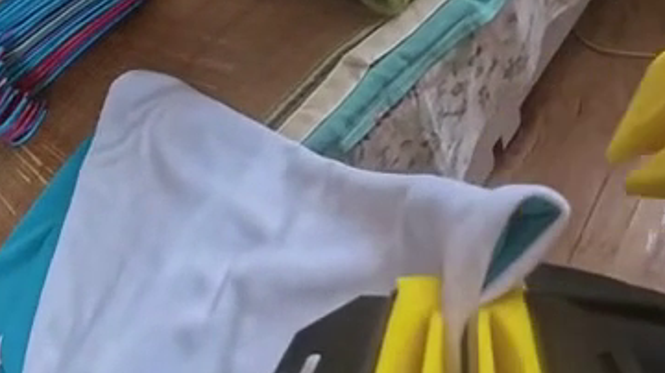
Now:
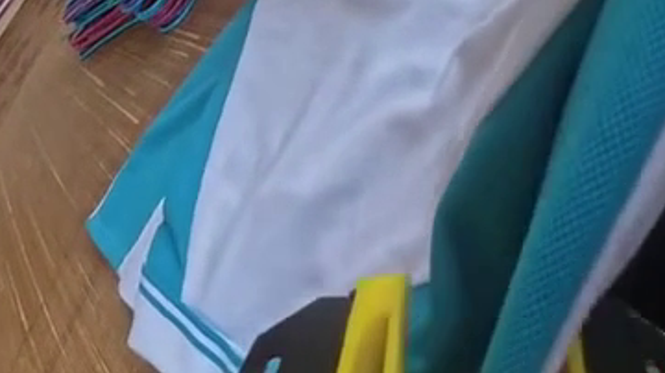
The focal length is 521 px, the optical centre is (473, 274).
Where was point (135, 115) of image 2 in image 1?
out of view
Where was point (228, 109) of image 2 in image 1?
[54, 269]
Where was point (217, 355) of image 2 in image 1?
out of view
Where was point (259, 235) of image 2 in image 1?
out of view
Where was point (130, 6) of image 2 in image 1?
out of view
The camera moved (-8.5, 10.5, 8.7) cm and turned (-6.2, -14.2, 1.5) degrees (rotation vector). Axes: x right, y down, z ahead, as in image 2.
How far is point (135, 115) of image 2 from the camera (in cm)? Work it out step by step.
Match in image 1: out of view, so can't triangulate
Depth ≈ 58.1 cm
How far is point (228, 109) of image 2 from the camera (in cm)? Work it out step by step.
Match in image 1: (54, 269)
Lens distortion: too large to triangulate
Depth ≈ 43.8 cm
